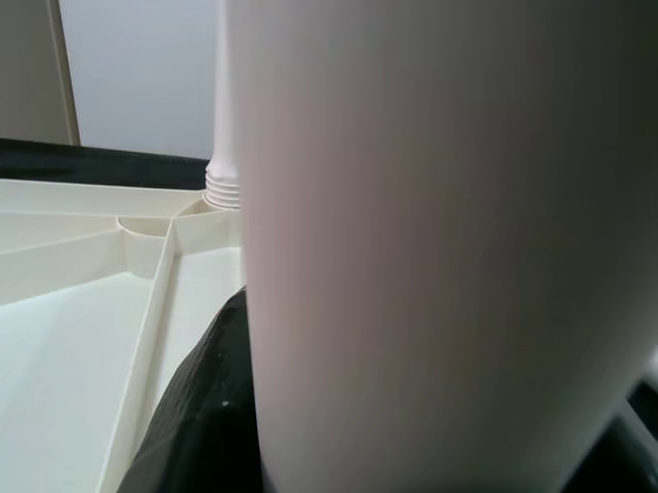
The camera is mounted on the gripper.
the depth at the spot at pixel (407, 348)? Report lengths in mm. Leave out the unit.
57

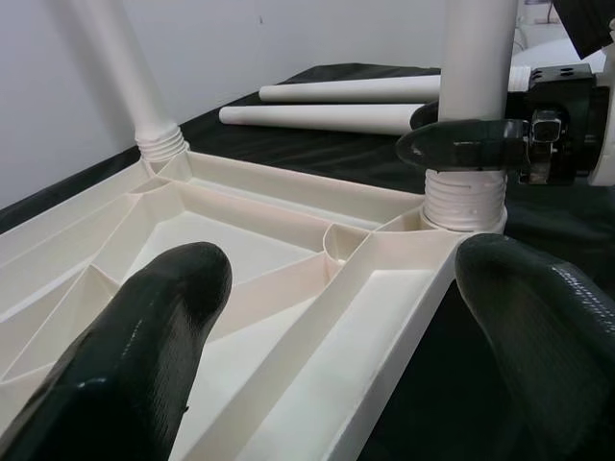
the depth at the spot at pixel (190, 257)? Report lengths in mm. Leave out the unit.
88

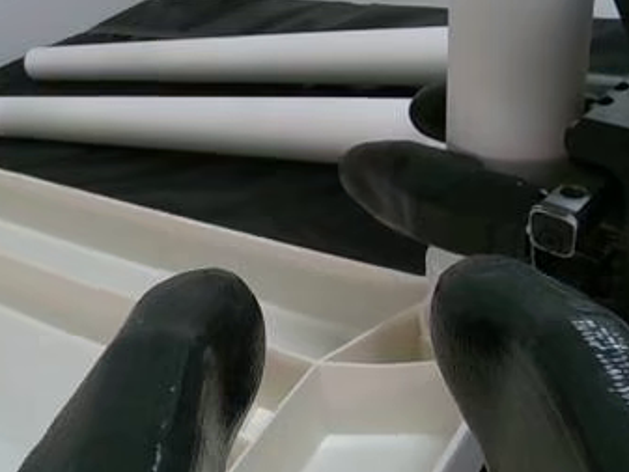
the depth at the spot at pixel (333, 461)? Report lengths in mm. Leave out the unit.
228

